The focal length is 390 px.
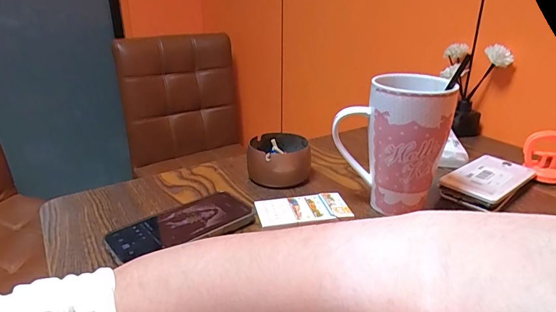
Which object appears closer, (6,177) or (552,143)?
(552,143)

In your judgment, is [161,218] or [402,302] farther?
[161,218]

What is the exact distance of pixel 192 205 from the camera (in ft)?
1.500

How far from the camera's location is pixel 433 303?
10.0cm

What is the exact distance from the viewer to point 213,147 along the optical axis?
147.8 cm

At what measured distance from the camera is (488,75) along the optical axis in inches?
26.57

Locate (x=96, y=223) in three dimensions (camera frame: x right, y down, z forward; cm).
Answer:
(-20.5, 7.6, 43.7)

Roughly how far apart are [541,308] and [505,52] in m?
0.653

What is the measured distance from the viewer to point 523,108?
26.62 inches

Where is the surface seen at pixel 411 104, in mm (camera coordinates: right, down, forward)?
(133, -51, 386)

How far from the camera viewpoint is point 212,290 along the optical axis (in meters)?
0.172

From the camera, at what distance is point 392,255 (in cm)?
11.3

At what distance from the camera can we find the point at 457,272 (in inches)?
3.97

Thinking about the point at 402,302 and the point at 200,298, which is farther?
the point at 200,298

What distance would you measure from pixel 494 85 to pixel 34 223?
3.624ft

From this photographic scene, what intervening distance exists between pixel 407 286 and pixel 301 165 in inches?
16.84

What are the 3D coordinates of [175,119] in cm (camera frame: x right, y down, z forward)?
(-38.0, -13.4, 143.9)

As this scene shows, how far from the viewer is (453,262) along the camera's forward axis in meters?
0.103

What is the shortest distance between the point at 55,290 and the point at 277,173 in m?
0.330

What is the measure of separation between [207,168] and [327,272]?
46.6cm

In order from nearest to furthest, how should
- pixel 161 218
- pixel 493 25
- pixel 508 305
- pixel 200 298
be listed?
1. pixel 508 305
2. pixel 200 298
3. pixel 161 218
4. pixel 493 25

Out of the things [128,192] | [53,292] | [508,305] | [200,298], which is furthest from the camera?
[128,192]
